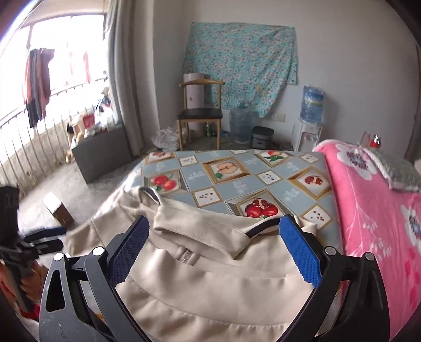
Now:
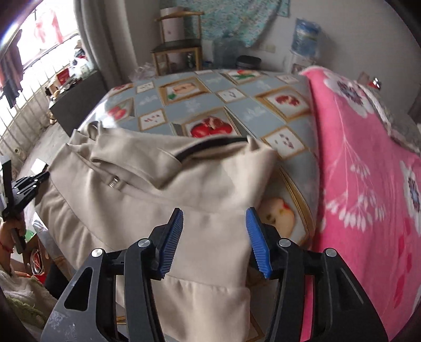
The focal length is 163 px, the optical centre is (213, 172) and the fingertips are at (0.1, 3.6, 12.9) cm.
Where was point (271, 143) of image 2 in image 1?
[308, 218]
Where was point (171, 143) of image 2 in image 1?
[238, 222]
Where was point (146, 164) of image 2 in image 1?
[222, 239]
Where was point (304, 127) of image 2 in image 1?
[328, 202]
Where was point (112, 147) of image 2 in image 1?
[182, 220]
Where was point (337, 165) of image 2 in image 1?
[353, 226]
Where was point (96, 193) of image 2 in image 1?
[162, 262]
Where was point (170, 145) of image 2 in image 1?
[238, 224]
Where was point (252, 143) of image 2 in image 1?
[300, 222]
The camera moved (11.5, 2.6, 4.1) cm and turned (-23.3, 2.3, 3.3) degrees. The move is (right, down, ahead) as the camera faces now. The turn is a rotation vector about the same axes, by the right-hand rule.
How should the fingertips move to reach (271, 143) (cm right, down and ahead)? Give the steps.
In image 1: (308, 218)
Lens distortion: too large to triangulate
Depth ≈ 27.1 cm
Right of the camera ≈ 10.1 cm
Down from the camera ≈ -5.2 cm
From the fingertips = (right, down, depth) − fingertips = (10.1, -5.2, 27.1) − (0.1, 3.6, 12.9) = (10.0, -8.8, 14.2) cm
Between the fingers? no
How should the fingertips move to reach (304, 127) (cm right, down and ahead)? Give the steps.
In image 1: (328, 202)
Lens distortion: too large to triangulate
Depth ≈ 28.3 cm
Right of the camera ≈ 18.2 cm
Down from the camera ≈ -9.1 cm
From the fingertips = (right, down, depth) − fingertips = (18.2, -9.1, 28.3) − (0.1, 3.6, 12.9) = (18.1, -12.7, 15.4) cm
Between the fingers? no
